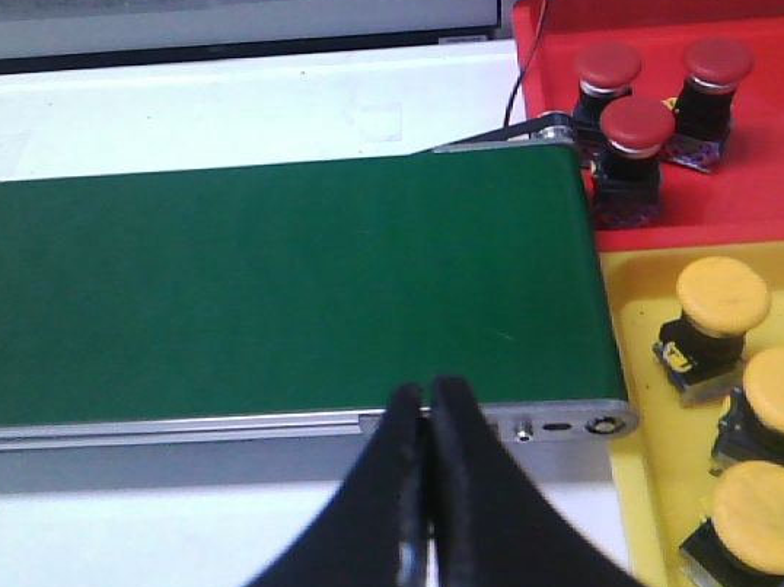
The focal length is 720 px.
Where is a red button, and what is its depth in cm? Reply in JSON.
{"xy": [606, 64], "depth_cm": 40.8}
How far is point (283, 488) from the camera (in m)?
0.35
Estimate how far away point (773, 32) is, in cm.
53.1
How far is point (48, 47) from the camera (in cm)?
57.7
